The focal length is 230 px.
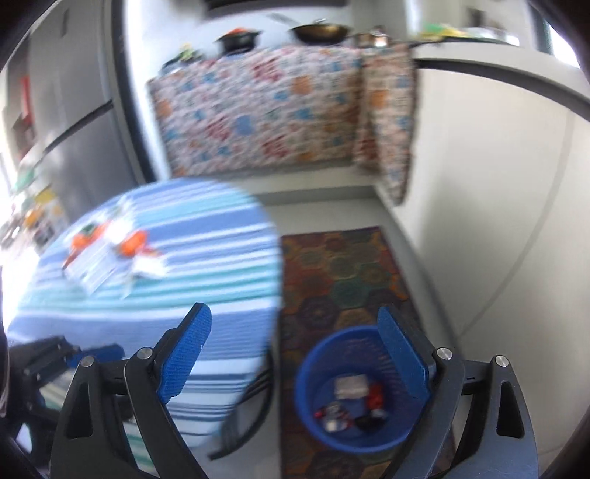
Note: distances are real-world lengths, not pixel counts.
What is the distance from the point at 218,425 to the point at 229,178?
40.07 inches

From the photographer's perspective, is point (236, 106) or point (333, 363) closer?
point (333, 363)

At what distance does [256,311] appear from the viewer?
0.730 ft

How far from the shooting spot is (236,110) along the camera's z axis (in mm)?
786

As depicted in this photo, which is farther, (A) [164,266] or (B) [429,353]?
(A) [164,266]

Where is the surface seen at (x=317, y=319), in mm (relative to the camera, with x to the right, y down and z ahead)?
(75, 231, 675)

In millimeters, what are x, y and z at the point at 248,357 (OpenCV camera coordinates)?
(-40, 102, 184)

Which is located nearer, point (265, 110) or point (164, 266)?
point (164, 266)

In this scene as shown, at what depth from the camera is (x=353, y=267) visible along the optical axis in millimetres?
821

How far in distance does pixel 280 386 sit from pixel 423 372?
0.578m

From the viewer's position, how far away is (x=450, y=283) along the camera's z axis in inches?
20.14

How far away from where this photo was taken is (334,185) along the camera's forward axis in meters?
1.076

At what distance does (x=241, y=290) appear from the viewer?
244mm

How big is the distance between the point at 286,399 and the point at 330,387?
122mm

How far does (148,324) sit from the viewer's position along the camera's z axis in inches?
8.20

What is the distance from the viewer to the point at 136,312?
8.65 inches

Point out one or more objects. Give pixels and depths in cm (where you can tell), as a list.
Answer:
- blue bin [354, 391]: 44.0 cm
- printed cloth [258, 111]: 79.7 cm
- patterned rug [343, 273]: 80.4 cm
- grey fridge [74, 122]

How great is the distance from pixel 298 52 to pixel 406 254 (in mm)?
909
